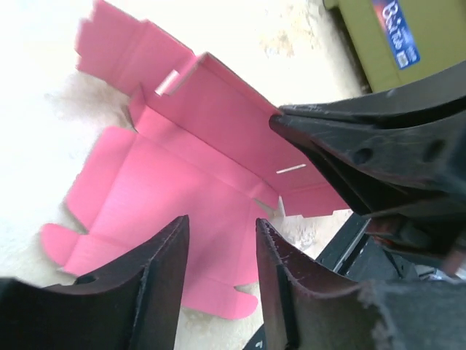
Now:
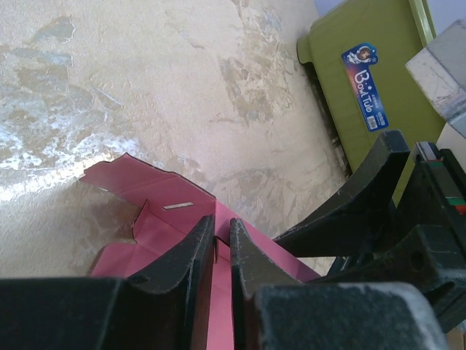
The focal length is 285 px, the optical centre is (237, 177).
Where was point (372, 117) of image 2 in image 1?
[402, 54]
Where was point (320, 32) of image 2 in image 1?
out of view
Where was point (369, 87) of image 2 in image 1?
[398, 21]
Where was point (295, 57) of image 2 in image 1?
[320, 2]
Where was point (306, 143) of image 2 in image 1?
[332, 85]
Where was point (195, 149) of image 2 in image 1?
hidden
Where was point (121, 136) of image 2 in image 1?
hidden
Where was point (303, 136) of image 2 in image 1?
[328, 78]
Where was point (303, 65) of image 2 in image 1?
[329, 10]
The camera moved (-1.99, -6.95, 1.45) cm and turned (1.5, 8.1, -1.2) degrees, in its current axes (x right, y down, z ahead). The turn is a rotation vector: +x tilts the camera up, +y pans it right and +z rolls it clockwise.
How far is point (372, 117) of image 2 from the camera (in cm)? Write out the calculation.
Match in image 1: (402, 54)
Lens distortion: small
With the camera's turn undone = (402, 54) rotated by (-1.5, -8.1, 1.2) degrees = (353, 73)
Disparity in y = 73 - 117 = -44 px
Pixels from centre = 73 - 177 = -104 px
Depth = (focal length * move down - pixels from centre * move ahead) / disparity = (285 * (-6.95) - (-104) * 1.45) / (-44) = (-1980.75 - (-150.8)) / (-44) = -1829.95 / (-44) = 41.6 cm
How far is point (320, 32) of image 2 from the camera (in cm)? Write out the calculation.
Match in image 1: out of view, so can't triangulate
Estimated depth: about 42.1 cm
